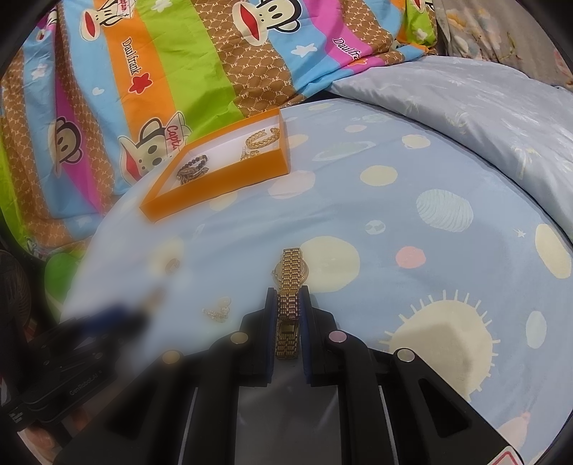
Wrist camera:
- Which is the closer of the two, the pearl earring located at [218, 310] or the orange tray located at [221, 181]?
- the pearl earring
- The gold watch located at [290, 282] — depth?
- roughly 13.4 cm
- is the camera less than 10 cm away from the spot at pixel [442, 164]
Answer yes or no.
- no
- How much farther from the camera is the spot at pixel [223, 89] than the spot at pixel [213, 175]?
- roughly 19.0 cm
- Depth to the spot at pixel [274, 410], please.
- roughly 9.2 cm
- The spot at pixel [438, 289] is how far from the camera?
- roughly 10.5 cm
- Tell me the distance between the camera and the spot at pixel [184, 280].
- roughly 17.5 cm
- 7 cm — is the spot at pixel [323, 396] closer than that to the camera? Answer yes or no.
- no
